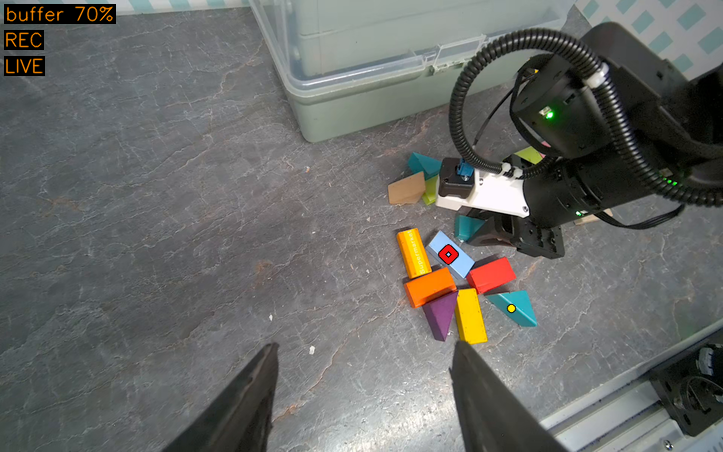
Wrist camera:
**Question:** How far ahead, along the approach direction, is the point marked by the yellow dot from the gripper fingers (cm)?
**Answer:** 16.9cm.

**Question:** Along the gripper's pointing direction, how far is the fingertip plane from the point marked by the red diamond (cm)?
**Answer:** 21.6cm.

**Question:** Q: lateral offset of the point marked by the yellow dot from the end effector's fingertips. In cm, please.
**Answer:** Right by 18.2cm.

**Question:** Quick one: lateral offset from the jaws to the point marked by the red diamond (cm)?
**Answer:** Right by 11.2cm.

